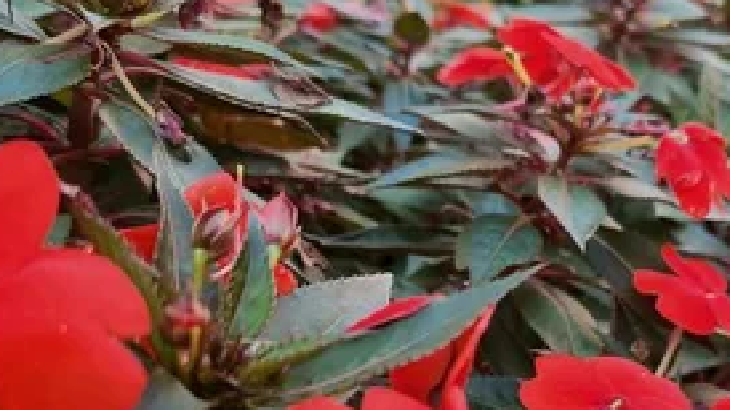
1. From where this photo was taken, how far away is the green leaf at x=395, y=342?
approx. 281 millimeters
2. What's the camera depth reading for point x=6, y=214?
approx. 245 millimeters
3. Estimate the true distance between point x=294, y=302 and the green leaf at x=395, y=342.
approx. 42 millimeters
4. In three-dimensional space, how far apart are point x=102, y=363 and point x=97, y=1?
approx. 200 millimeters
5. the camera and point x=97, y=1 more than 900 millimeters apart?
no
